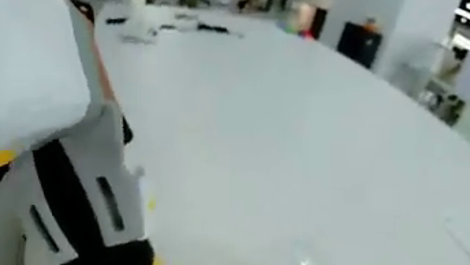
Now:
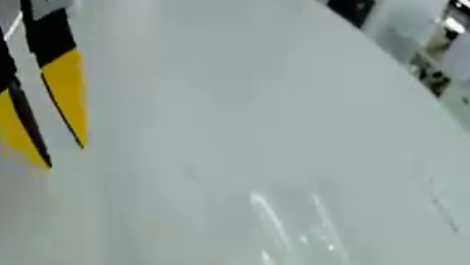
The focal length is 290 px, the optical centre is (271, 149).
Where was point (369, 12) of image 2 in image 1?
[378, 49]
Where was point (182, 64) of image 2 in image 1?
[212, 140]
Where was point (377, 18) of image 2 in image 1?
[386, 54]
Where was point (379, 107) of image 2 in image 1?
[394, 151]
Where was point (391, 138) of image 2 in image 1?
[407, 181]
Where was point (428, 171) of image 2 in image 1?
[444, 206]
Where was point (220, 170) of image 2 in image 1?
[257, 236]
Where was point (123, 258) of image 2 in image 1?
out of view
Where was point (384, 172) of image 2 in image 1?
[401, 216]
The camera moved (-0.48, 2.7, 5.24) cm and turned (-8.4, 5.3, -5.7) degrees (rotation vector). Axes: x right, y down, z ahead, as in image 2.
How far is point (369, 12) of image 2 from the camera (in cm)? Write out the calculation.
In image 1: (378, 49)
Lens distortion: too large to triangulate
Depth by eye ~ 216.5 cm
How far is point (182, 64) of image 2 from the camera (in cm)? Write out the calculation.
In image 1: (212, 140)
Lens distortion: too large to triangulate
Depth by eye ~ 36.4 cm
